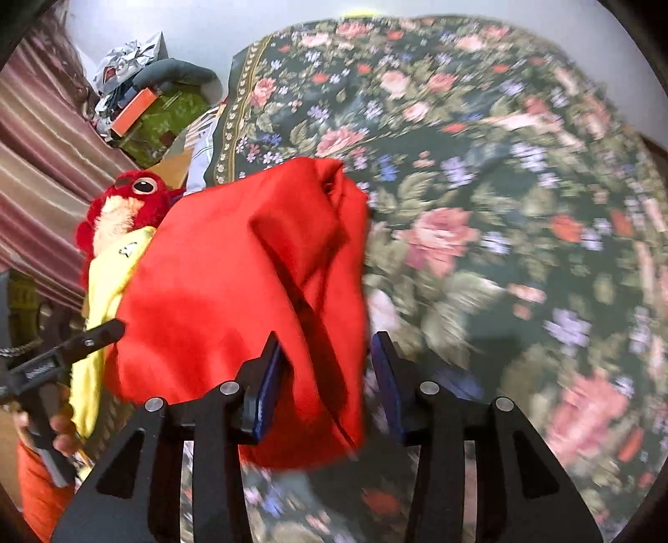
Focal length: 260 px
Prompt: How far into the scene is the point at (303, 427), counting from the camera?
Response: 10.0 centimetres.

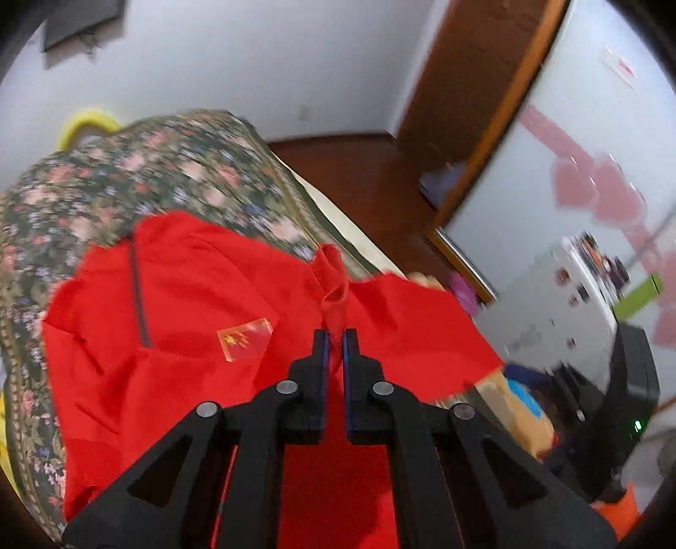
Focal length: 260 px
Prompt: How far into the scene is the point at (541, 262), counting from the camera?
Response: 58.7 centimetres.

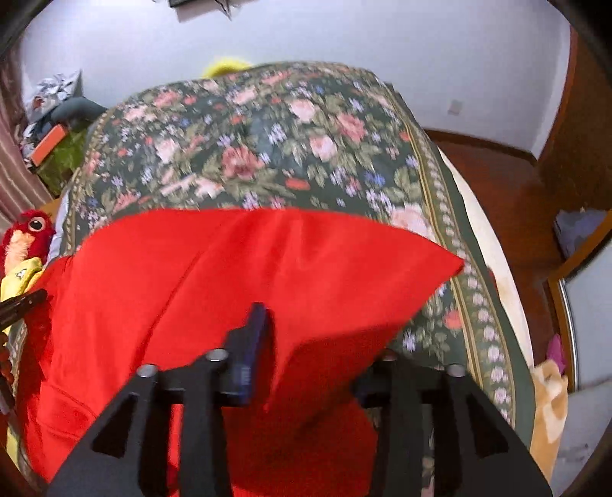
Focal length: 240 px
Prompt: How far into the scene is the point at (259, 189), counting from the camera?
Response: 21.7 centimetres.

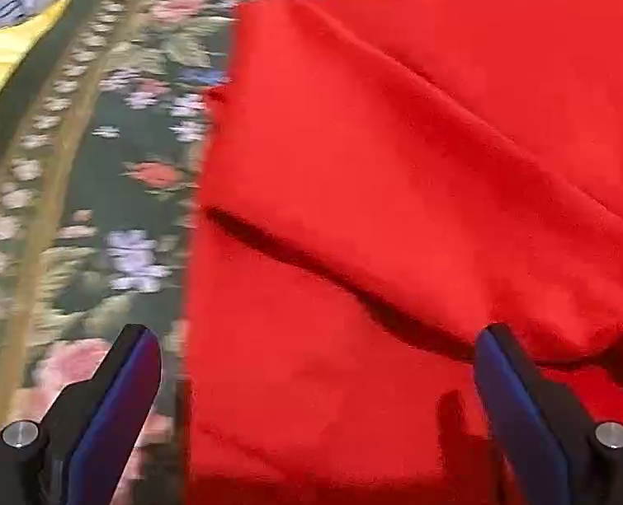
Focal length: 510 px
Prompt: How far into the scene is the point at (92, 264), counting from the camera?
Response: 16.9 centimetres.

